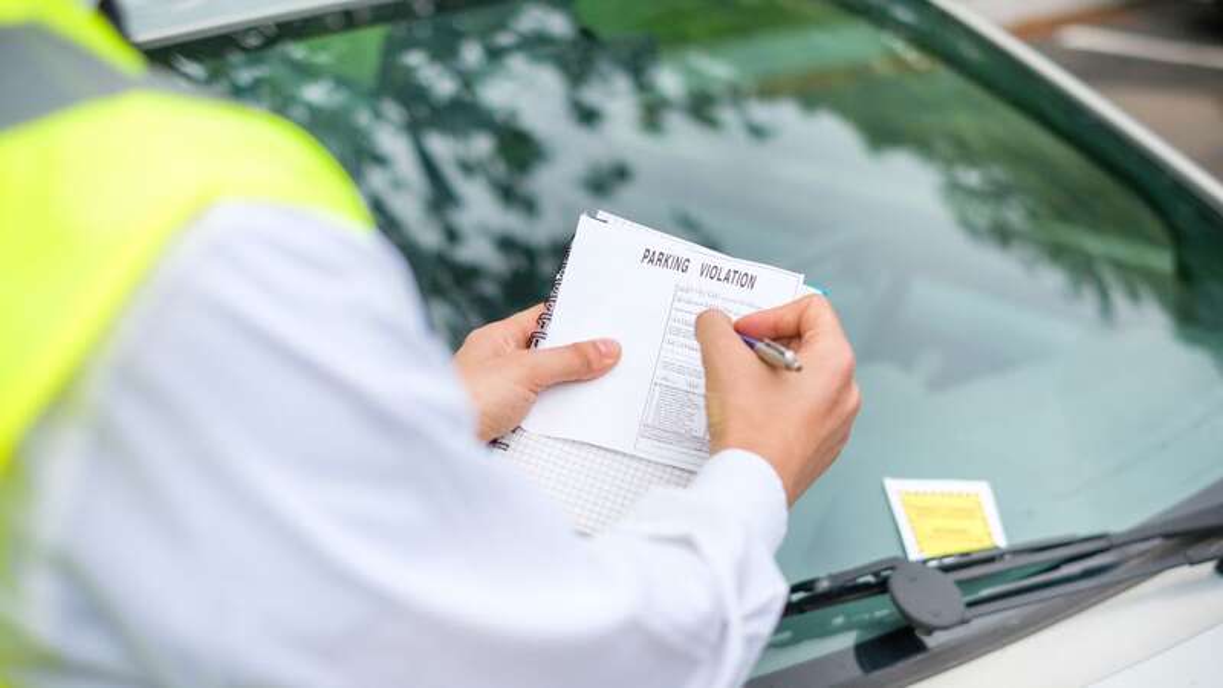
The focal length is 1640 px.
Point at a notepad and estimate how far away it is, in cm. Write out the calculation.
Pixel: (650, 367)
Edge pixels: (570, 517), (681, 239)
Size in the image = sqrt((681 - 570)^2 + (517 - 239)^2) = 299 px
True size ≈ 20.5 cm
Distance from the camera = focal length * true size / size in the image = 1640 * 20.5 / 299 = 112.4 cm
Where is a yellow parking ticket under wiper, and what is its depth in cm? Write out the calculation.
Pixel: (944, 516)
Edge pixels: (888, 503), (1002, 526)
Size in the image = sqrt((1002 - 888)^2 + (526 - 503)^2) = 116 px
True size ≈ 9.0 cm
Distance from the camera = focal length * true size / size in the image = 1640 * 9.0 / 116 = 127.2 cm
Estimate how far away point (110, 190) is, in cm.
70.9
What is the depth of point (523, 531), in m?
0.784
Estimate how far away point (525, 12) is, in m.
1.606
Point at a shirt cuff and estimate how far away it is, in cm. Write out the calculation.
Pixel: (746, 493)
Edge pixels: (710, 457), (785, 531)
Size in the image = sqrt((785 - 710)^2 + (531 - 457)^2) = 105 px
True size ≈ 5.9 cm
Distance from the camera = focal length * true size / size in the image = 1640 * 5.9 / 105 = 92.2 cm
